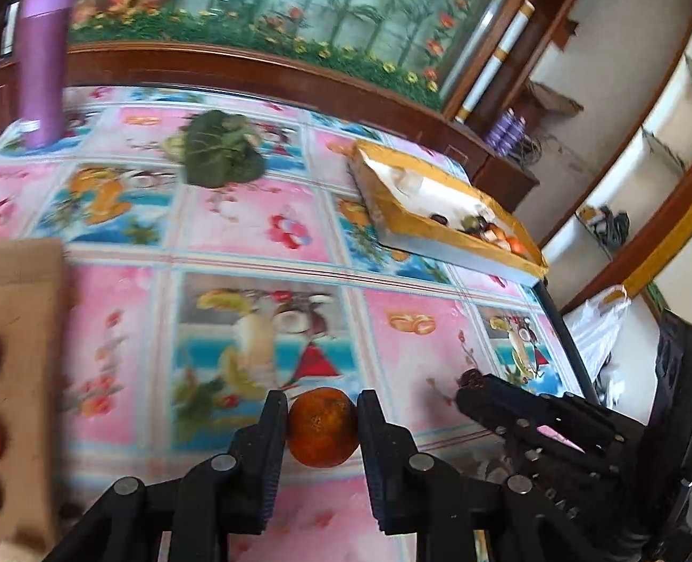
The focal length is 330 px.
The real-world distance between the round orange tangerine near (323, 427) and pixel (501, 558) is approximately 8 cm.
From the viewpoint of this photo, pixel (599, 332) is 84 cm away.
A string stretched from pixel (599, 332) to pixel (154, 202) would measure 120 cm.
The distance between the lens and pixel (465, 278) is 37 cm.
